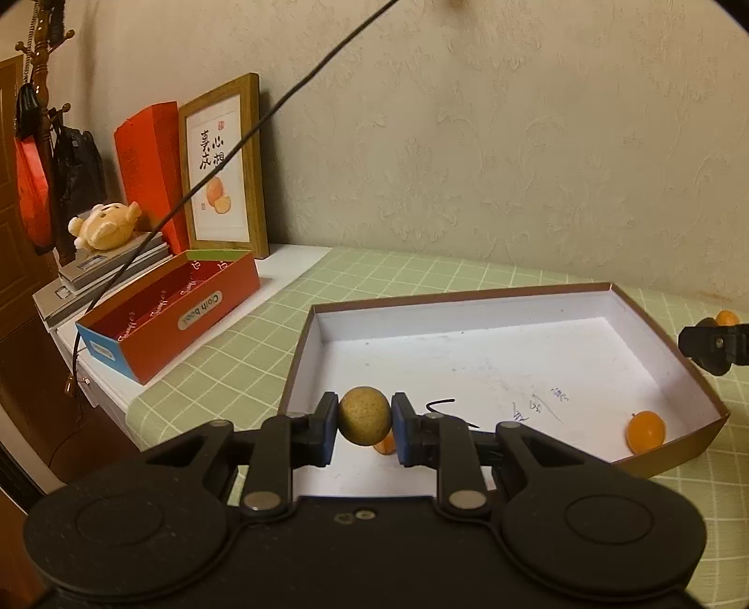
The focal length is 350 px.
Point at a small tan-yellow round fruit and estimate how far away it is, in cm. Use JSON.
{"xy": [365, 422], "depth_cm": 13.2}
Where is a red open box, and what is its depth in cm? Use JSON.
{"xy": [173, 309], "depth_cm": 36.0}
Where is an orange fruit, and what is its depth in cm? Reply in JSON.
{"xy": [646, 431], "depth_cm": 17.4}
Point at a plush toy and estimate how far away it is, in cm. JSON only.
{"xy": [104, 226], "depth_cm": 61.5}
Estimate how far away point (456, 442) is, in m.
0.08
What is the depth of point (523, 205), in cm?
43.9
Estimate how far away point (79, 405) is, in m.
0.85
